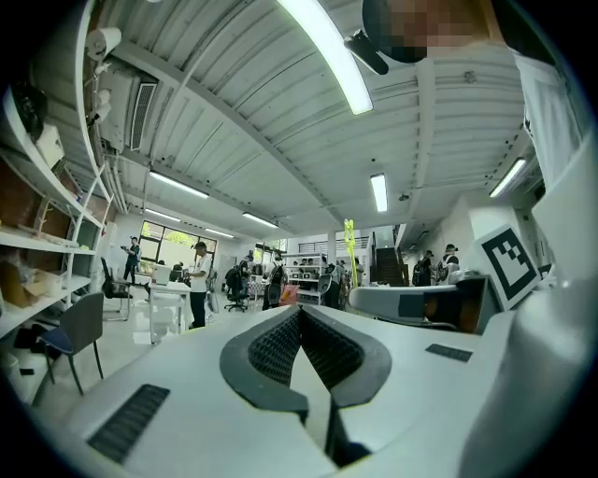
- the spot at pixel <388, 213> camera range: 12.7 ft
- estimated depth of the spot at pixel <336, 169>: 7.8 ft
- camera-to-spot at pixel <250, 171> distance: 8.2 ft
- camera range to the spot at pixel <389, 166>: 6.9 ft
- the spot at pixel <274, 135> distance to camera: 5.7 ft
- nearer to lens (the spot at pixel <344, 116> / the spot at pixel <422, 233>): the spot at pixel <344, 116>
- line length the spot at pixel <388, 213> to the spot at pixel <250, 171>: 13.0 ft
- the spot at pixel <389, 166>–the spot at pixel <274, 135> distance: 6.6 ft
